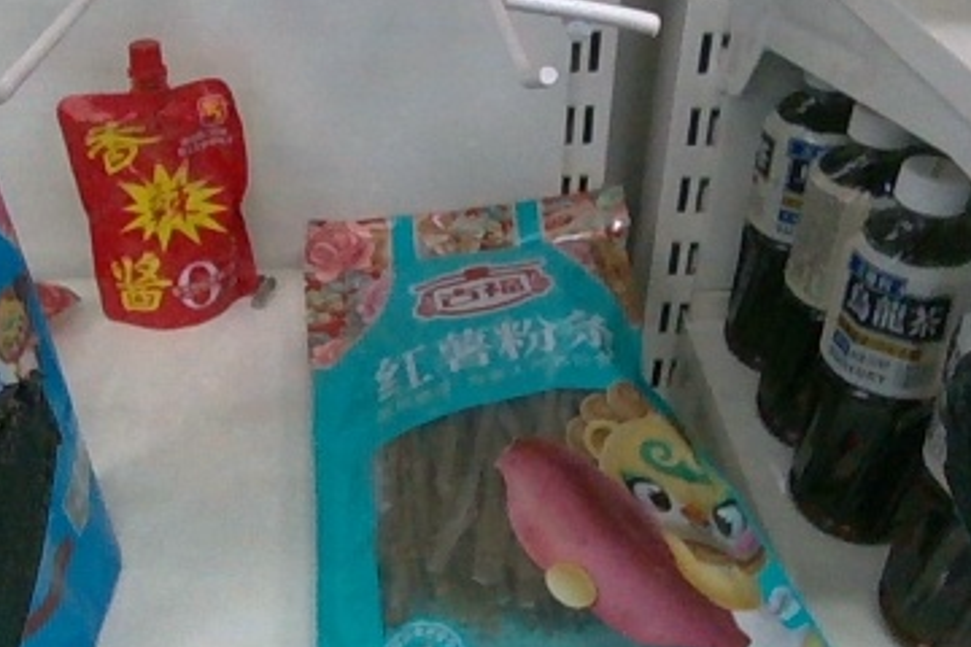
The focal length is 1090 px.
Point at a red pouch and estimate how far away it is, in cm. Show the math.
Pixel: (152, 149)
Opposite edges: (84, 202), (246, 163)
Size in the image = sqrt((246 - 84)**2 + (202 - 163)**2) = 167 px
Real size ~ 9.4 cm
Distance from the camera = focal length * real size / size in the image = 1090 * 9.4 / 167 = 61.4 cm
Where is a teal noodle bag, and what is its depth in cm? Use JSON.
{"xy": [562, 615], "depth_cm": 41.6}
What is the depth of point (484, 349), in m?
0.555
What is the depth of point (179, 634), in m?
0.461
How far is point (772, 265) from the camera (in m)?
0.646
